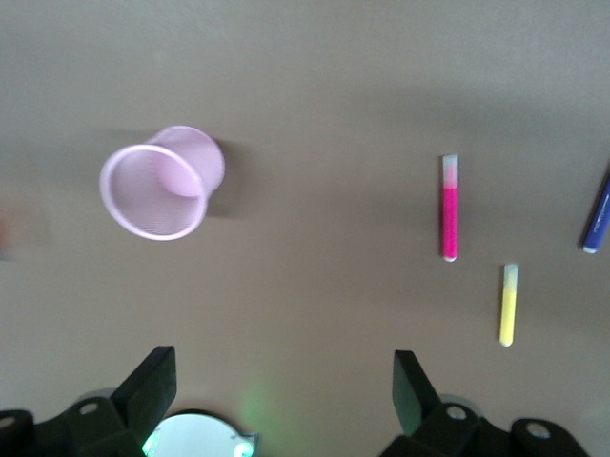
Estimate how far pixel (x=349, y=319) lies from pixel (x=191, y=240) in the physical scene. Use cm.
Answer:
The distance is about 23.5 cm.
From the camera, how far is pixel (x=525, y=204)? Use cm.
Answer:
That's 42.8 cm.
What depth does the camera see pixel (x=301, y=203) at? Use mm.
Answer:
Around 429 mm.
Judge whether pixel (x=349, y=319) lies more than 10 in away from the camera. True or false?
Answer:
true
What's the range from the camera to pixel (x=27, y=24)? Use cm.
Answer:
About 34.9 cm from the camera.
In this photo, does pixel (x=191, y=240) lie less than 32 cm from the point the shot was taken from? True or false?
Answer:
false
